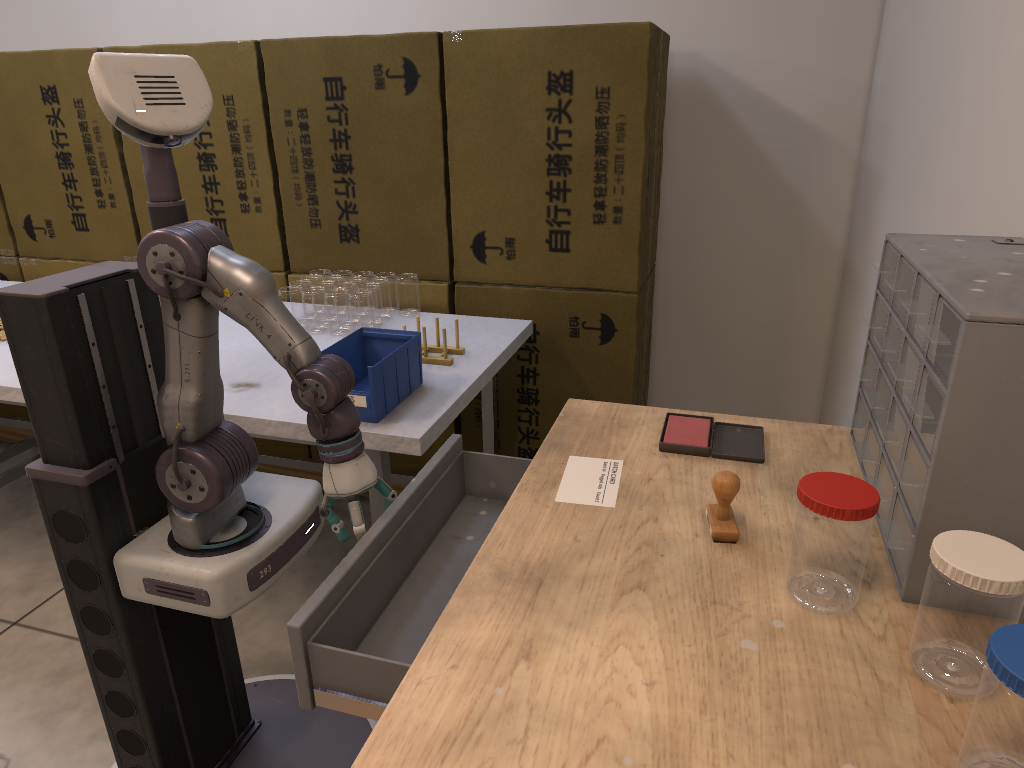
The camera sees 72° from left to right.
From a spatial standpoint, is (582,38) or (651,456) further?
(582,38)

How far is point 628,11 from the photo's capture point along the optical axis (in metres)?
2.268

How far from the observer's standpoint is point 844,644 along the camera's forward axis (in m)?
0.657

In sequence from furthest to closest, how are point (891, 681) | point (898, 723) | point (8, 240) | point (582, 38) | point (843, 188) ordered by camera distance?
point (8, 240) → point (843, 188) → point (582, 38) → point (891, 681) → point (898, 723)

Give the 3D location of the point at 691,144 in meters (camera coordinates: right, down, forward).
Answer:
(0.595, -0.794, 2.354)

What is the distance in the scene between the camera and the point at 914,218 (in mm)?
1485

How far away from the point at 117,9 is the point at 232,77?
3.550 feet

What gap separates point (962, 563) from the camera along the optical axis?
0.567 m

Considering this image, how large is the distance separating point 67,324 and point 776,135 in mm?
2093

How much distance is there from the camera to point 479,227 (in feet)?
6.914

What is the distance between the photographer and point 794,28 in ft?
7.063

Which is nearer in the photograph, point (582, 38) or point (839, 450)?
point (839, 450)

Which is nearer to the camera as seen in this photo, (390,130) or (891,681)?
(891,681)

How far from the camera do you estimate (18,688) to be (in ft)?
5.855

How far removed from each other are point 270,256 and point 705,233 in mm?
1471

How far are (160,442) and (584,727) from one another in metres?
0.786

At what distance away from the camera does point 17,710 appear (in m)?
1.719

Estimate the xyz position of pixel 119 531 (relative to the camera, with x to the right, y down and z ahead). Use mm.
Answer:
(-556, 209, 1007)

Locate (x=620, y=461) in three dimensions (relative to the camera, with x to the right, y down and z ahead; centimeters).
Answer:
(15.2, 10.9, 99.5)

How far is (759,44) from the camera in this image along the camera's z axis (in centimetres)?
219.5

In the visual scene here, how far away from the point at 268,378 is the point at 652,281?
1.286 metres

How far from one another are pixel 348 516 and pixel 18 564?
103.4 cm

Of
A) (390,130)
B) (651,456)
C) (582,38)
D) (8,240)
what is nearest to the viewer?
(651,456)
